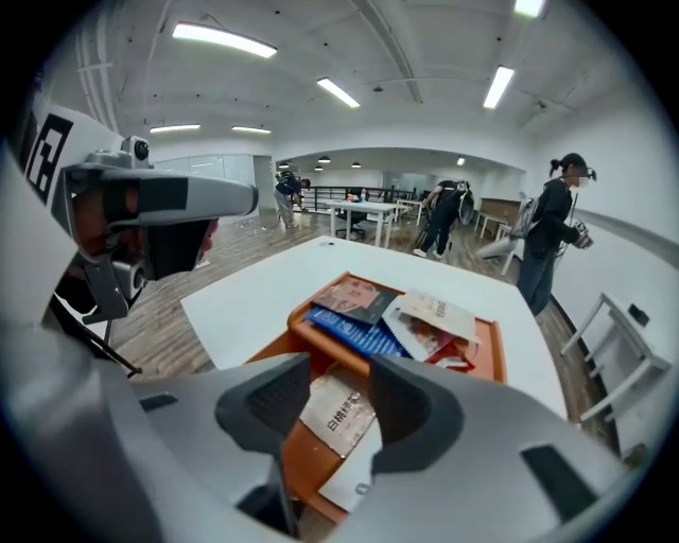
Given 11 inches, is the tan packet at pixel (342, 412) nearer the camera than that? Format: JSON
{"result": true}
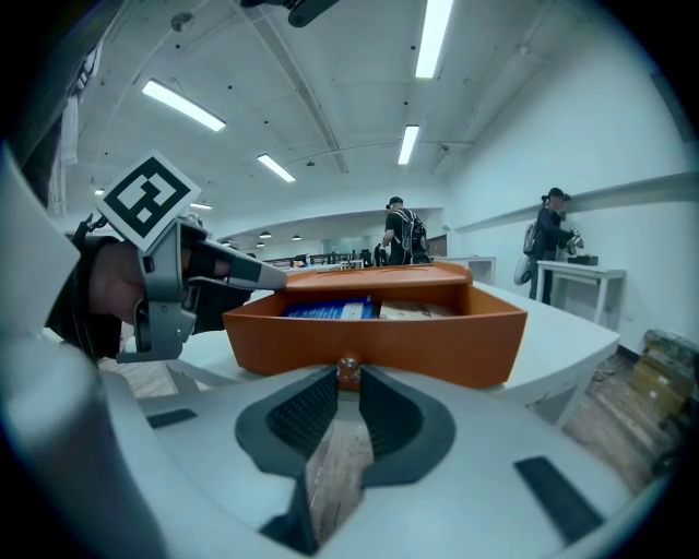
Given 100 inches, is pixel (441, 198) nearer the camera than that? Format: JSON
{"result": false}
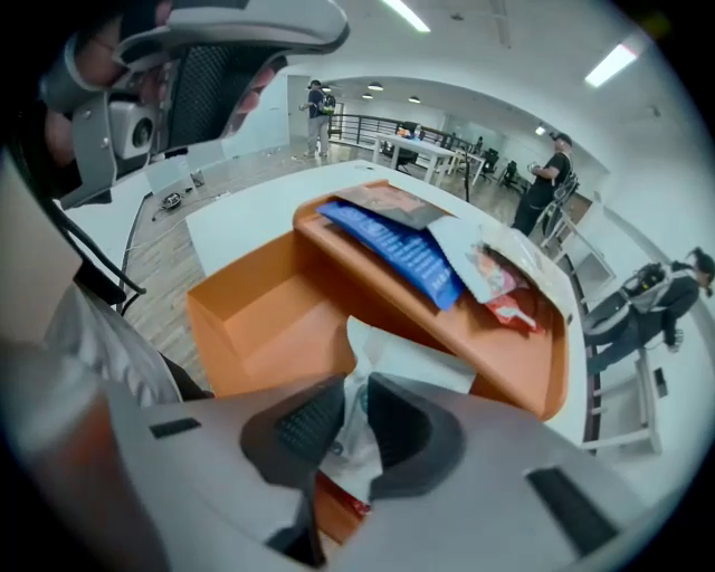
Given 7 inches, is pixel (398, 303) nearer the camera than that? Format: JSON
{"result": true}
